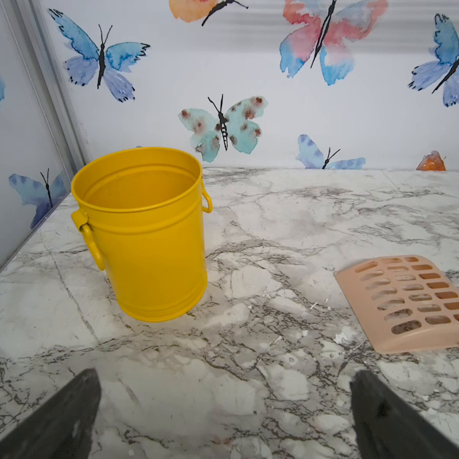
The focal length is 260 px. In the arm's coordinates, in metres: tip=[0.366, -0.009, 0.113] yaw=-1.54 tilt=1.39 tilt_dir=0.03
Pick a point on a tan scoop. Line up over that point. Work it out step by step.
Tan scoop: pixel (415, 313)
Spot straight below the gripper: below the image
Error right in the image ≈ 0.162 m
Error up in the image ≈ 0.089 m
Image right, in the arm's axes = (cos(yaw), sin(yaw)) = (cos(-1.54), sin(-1.54)) = (0.031, -1.000)
Image up, in the arm's axes = (-sin(yaw), cos(yaw)) = (1.000, 0.031)
Move = error right · image right + error up · image up = 0.162 · (0.031, -1.000) + 0.089 · (1.000, 0.031) = (0.094, -0.159) m
Goal = tip + move = (0.366, -0.009) + (0.094, -0.159) = (0.460, -0.168) m
Distance to move = √(0.094² + (-0.159)²) = 0.185 m
Lined up to begin with (within 0.02 m)? 0.185 ≥ 0.02, so no
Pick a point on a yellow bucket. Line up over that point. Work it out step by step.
Yellow bucket: pixel (139, 192)
Spot straight below the gripper: below the image
Error right in the image ≈ -0.078 m
Error up in the image ≈ 0.167 m
Image right, in the arm's axes = (cos(yaw), sin(yaw)) = (cos(-1.54), sin(-1.54)) = (0.031, -1.000)
Image up, in the arm's axes = (-sin(yaw), cos(yaw)) = (1.000, 0.031)
Move = error right · image right + error up · image up = -0.078 · (0.031, -1.000) + 0.167 · (1.000, 0.031) = (0.165, 0.083) m
Goal = tip + move = (0.366, -0.009) + (0.165, 0.083) = (0.531, 0.074) m
Distance to move = √(0.165² + 0.083²) = 0.185 m
Lined up to begin with (within 0.02 m)? 0.185 ≥ 0.02, so no
